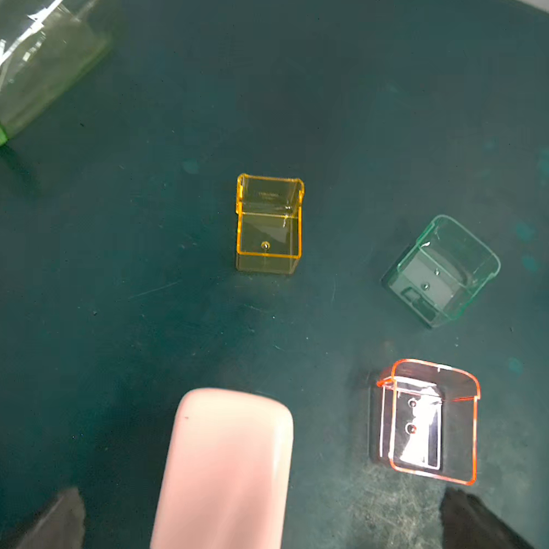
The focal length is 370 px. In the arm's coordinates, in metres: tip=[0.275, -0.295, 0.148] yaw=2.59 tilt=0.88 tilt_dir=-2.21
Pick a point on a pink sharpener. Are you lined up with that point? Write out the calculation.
Pink sharpener: pixel (228, 477)
Where the gripper would land if lowered vertically: (251, 498)
Gap right in the picture ≈ -0.010 m
Gap up in the picture ≈ 0.008 m
Picture right, in the arm's axes = (cos(yaw), sin(yaw)) = (cos(2.59), sin(2.59)) = (-0.852, 0.524)
Picture up, in the arm's axes = (-sin(yaw), cos(yaw)) = (-0.524, -0.852)
Move = gap right * picture right + gap up * picture up = -0.010 * (-0.852, 0.524) + 0.008 * (-0.524, -0.852) = (0.004, -0.012) m
New position = tip + move = (0.275, -0.295) + (0.004, -0.012) = (0.279, -0.307) m
Distance to move = sqrt(0.004^2 + (-0.012)^2) = 0.013 m
Lined up (within 0.02 m)? 0.013 < 0.02, so yes
